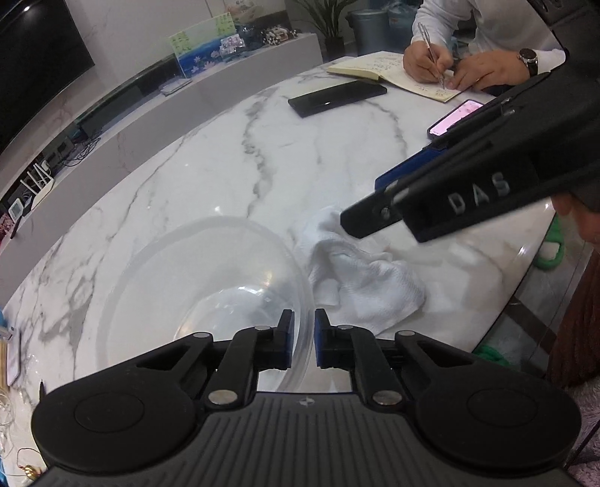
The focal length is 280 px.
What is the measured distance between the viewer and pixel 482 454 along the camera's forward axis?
1.37 inches

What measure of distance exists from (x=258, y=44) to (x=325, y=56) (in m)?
0.476

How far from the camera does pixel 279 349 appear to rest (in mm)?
96

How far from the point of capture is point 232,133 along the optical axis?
0.443m

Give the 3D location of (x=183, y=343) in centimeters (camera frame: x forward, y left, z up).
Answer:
(8.7, 4.2, -3.3)

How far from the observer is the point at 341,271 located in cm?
19.0

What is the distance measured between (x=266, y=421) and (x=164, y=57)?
1.751m

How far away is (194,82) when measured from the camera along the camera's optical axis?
3.869ft

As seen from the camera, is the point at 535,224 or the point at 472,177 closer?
the point at 472,177

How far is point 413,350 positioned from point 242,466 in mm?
62

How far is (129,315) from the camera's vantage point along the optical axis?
0.180 meters

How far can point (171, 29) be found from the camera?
105.5 cm

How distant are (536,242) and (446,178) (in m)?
0.224

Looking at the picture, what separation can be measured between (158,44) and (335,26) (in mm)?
1100

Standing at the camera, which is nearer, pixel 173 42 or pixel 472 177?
pixel 472 177

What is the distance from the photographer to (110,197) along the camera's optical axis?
43.9 centimetres

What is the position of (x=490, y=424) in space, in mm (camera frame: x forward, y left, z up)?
(43, -41, -39)

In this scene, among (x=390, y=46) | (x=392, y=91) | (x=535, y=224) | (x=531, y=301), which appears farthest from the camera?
(x=390, y=46)

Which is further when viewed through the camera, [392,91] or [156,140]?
[156,140]

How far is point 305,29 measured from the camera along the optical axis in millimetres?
1430

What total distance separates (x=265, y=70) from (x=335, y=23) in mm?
620

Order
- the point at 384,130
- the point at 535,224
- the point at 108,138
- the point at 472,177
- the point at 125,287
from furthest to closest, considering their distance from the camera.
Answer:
1. the point at 108,138
2. the point at 384,130
3. the point at 535,224
4. the point at 125,287
5. the point at 472,177

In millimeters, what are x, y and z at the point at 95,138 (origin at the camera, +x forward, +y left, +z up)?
(1165, 1185, 629)
